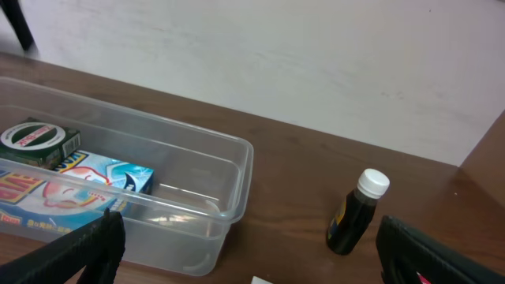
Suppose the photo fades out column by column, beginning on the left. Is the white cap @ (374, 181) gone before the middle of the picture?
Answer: no
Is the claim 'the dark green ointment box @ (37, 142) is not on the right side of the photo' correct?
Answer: yes
